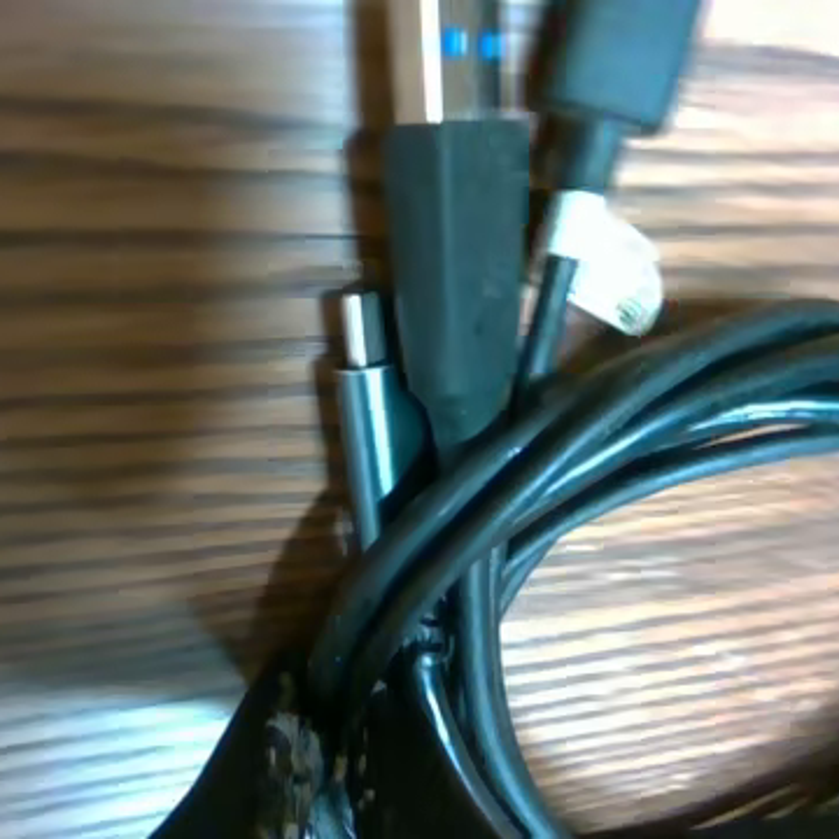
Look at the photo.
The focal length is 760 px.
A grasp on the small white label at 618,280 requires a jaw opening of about 1.0 centimeters.
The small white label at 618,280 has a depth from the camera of 8.2 centimeters.
